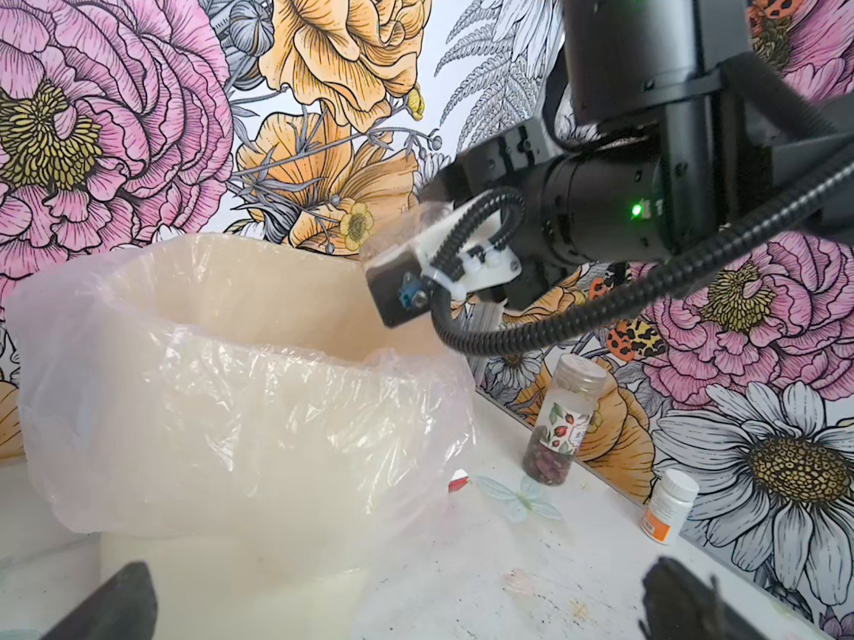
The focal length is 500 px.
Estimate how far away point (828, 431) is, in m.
0.629
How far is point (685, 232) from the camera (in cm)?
22.6
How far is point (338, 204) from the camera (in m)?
0.689
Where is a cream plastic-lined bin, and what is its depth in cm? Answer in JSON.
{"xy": [247, 430], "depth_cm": 24.3}
